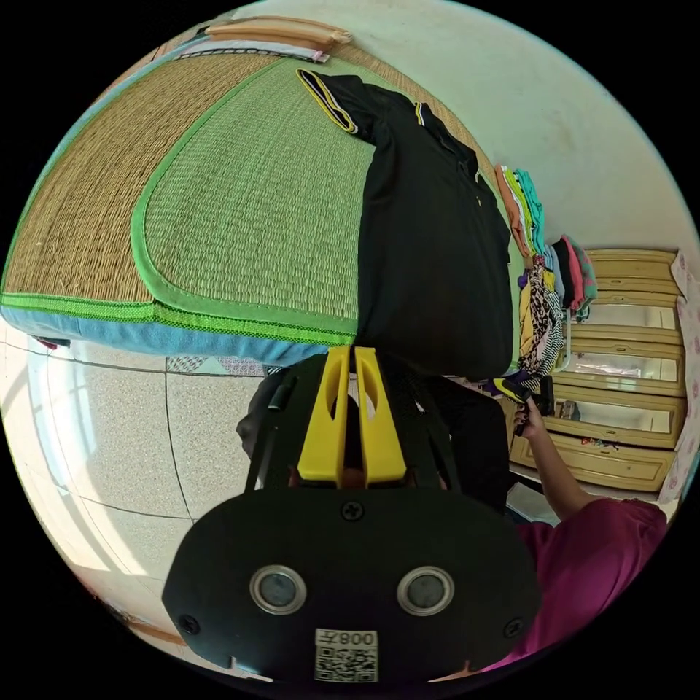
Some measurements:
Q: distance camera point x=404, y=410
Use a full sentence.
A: In this image, the depth of point x=404, y=410 is roughly 83 mm.
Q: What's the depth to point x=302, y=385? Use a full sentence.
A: From where the picture was taken, point x=302, y=385 is about 93 mm away.
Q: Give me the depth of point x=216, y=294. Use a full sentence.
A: The camera depth at point x=216, y=294 is 139 mm.
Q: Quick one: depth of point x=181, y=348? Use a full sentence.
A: In camera coordinates, point x=181, y=348 has a depth of 148 mm.
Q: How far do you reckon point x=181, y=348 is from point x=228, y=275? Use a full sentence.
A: The segment joining point x=181, y=348 and point x=228, y=275 has a length of 81 mm.
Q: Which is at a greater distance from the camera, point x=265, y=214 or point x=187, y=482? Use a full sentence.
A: Of the two, point x=265, y=214 and point x=187, y=482, the farther is point x=187, y=482.
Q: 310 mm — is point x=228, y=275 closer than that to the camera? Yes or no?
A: yes
